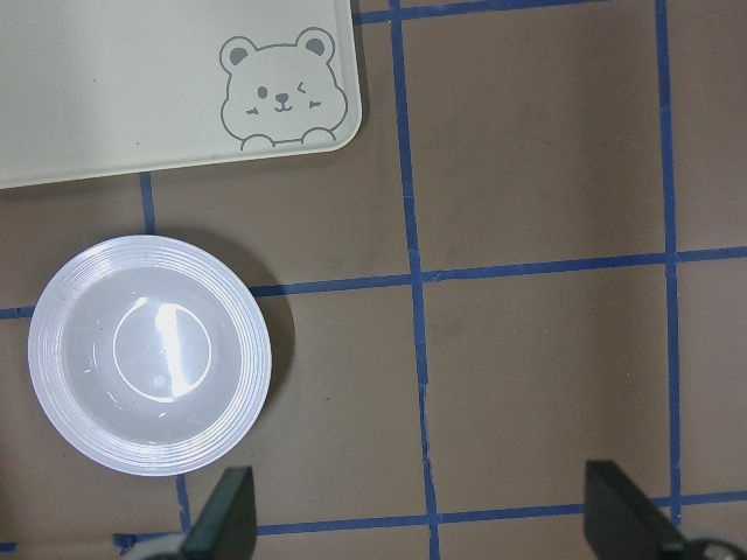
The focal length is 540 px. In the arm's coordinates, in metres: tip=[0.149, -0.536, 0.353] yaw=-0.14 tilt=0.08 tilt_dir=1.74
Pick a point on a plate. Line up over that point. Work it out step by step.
Plate: at (148, 341)
Going straight down, the gripper lands at: (399, 327)
Offset right in the image ≈ -0.239 m
Offset up in the image ≈ -0.006 m
Image right, in the arm's axes = (cos(yaw), sin(yaw)) = (cos(-0.14), sin(-0.14)) = (0.990, -0.140)
Image up, in the arm's axes = (-sin(yaw), cos(yaw)) = (0.140, 0.990)
Move = offset right × image right + offset up × image up = -0.239 × (0.990, -0.140) + (-0.006) × (0.140, 0.990) = (-0.237, 0.028) m
Goal = tip + move = (0.149, -0.536) + (-0.237, 0.028) = (-0.088, -0.508) m
Length of the move = √((-0.237)² + 0.028²) = 0.239 m
Lined up before the move (within 0.02 m)? 0.239 ≥ 0.02, so no
